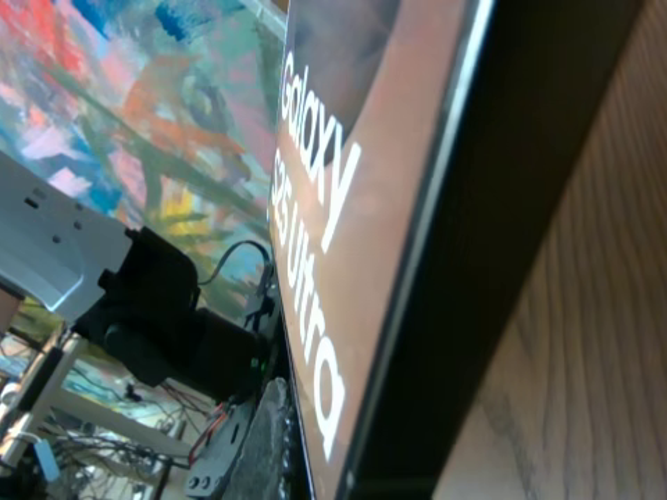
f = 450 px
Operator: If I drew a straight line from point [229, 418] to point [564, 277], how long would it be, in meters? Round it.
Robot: I get 0.25 m.
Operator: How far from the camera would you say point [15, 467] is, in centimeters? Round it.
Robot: Looks like 110 cm.
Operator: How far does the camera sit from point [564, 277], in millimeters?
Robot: 242 mm, roughly.
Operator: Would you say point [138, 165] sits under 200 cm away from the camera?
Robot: Yep
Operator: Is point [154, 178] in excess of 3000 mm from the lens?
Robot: Nope
